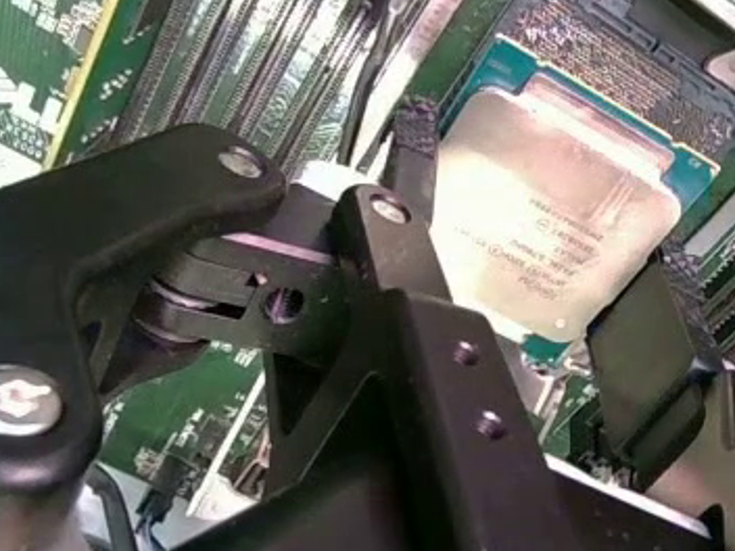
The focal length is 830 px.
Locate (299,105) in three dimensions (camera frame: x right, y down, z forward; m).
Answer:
(-0.013, -0.033, 0.162)

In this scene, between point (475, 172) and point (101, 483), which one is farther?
point (101, 483)

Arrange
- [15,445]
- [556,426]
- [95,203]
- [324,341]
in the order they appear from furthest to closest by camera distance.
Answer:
1. [556,426]
2. [324,341]
3. [95,203]
4. [15,445]

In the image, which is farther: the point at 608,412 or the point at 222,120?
the point at 222,120

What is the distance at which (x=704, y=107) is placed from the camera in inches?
5.83

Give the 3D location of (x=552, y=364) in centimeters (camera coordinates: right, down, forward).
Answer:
(3.8, 1.8, 16.7)

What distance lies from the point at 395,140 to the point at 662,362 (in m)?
0.06

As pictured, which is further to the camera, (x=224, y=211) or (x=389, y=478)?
(x=224, y=211)

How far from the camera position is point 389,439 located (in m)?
0.08

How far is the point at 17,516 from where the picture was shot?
62mm

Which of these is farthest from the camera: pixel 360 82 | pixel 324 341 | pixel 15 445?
pixel 360 82

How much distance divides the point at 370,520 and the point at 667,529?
1.40 inches

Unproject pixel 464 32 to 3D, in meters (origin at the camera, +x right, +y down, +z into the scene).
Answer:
(0.018, -0.044, 0.150)

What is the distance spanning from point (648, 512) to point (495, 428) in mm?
23

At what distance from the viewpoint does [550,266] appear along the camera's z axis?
0.15 meters

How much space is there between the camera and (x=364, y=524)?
0.228ft

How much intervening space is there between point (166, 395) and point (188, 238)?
0.13m

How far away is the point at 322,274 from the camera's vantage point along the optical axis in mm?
106

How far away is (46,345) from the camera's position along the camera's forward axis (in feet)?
0.23

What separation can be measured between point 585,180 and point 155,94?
0.273 feet

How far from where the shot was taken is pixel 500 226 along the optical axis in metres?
0.14

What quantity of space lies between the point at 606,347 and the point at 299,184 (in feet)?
0.21

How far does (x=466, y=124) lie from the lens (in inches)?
5.34
